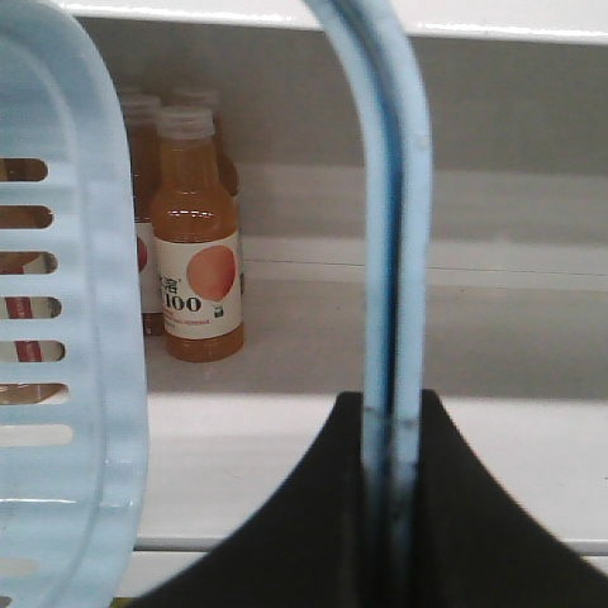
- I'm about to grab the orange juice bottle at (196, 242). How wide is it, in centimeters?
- 6.3 centimeters, roughly.
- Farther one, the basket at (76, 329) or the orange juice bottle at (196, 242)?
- The orange juice bottle is further.
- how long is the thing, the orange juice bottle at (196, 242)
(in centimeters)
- It's about 20.6 centimeters long.
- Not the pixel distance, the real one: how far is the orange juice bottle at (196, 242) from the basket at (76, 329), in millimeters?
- About 251 millimeters apart.
